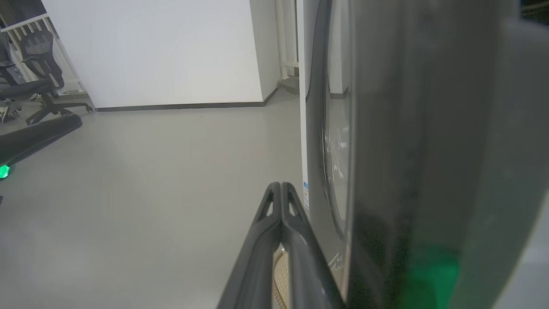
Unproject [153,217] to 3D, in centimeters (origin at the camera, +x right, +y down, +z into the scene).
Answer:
(-41.3, 22.1, 72.6)

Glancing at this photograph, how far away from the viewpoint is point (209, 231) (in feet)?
2.15

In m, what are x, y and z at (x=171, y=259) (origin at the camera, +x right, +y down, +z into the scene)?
(-0.283, 0.299, 0.587)

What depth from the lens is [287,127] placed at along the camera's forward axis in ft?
4.02

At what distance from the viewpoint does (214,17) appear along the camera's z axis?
122.0 centimetres

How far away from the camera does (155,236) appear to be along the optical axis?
25.90 inches

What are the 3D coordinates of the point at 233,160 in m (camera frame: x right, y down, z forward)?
(-0.182, 0.031, 0.985)

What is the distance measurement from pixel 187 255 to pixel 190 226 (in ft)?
0.33

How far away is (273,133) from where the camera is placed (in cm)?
118.8

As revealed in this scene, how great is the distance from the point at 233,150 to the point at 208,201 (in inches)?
14.01

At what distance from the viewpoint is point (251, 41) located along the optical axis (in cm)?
126.6

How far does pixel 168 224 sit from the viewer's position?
0.69 m

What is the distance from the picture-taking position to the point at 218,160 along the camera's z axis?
3.286 feet

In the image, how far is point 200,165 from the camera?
38.27 inches

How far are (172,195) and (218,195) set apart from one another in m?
0.19
